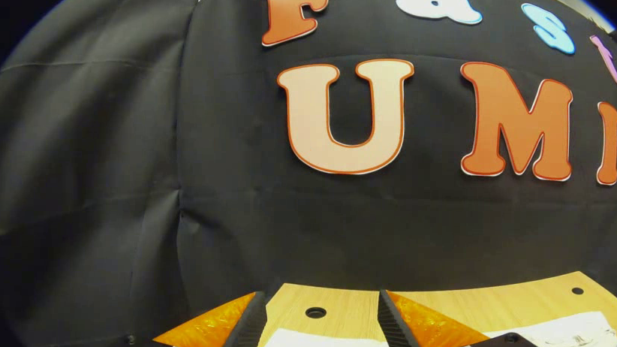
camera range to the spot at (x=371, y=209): 57.1 cm.
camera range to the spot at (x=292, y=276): 66.5 cm.
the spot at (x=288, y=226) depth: 64.7 cm.
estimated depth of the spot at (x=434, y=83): 48.8 cm.
